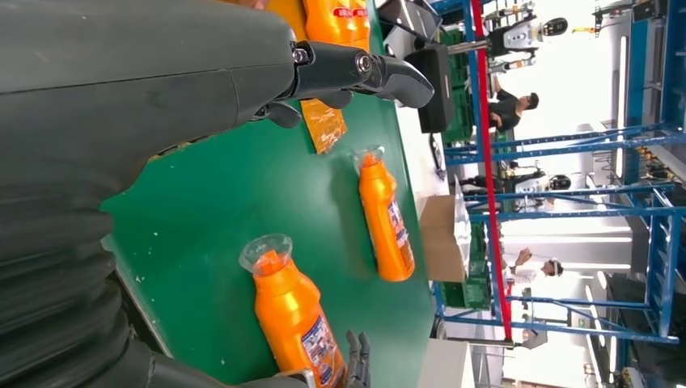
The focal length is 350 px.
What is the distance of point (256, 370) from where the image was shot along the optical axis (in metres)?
0.401
